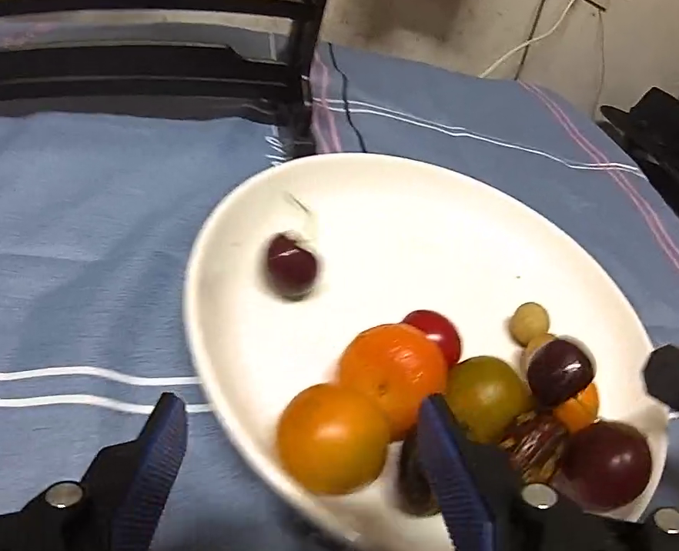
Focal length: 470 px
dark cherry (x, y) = (292, 265)
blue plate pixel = no blue plate in view
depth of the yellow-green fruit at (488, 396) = 17.3 cm
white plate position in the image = (384, 212)
